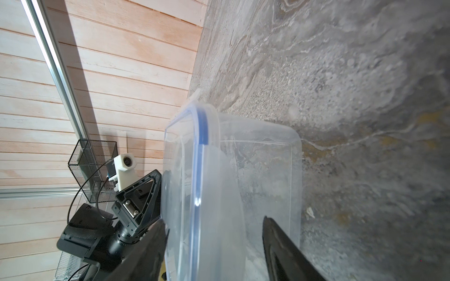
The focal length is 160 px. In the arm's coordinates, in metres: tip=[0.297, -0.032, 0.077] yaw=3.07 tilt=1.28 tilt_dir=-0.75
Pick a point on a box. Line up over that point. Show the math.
Box: at (267, 170)
Spot straight below the gripper: (303, 216)
Error right in the image ≈ -0.038 m
Error up in the image ≈ 0.032 m
Image right, in the arm's axes = (cos(yaw), sin(yaw)) = (cos(3.07), sin(3.07)) = (-0.997, 0.072)
Image up, in the arm's axes = (-sin(yaw), cos(yaw)) = (-0.072, -0.997)
Move = error right × image right + error up × image up = -0.038 × (-0.997, 0.072) + 0.032 × (-0.072, -0.997) = (0.036, -0.035) m
Target = tip + move = (0.297, -0.032) + (0.036, -0.035) = (0.333, -0.067) m
Distance to move = √(0.036² + (-0.035)²) = 0.050 m
Already lined up (within 0.02 m)? 0.050 ≥ 0.02, so no
